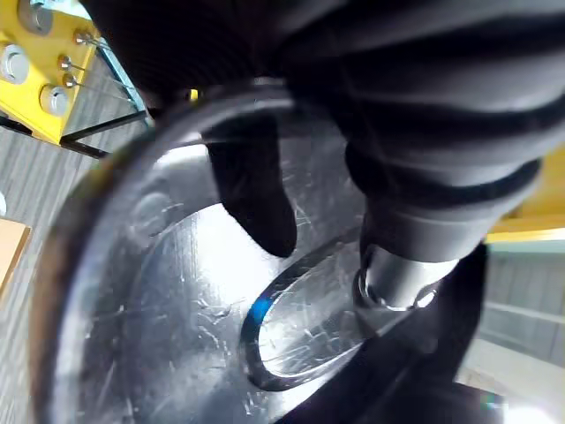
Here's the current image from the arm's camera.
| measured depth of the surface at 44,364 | 5.4 centimetres |
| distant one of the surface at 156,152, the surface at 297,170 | The surface at 297,170 |
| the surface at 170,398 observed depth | 9.2 centimetres |
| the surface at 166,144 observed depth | 6.8 centimetres |
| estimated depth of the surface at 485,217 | 6.6 centimetres |
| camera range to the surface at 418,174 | 7.7 centimetres |
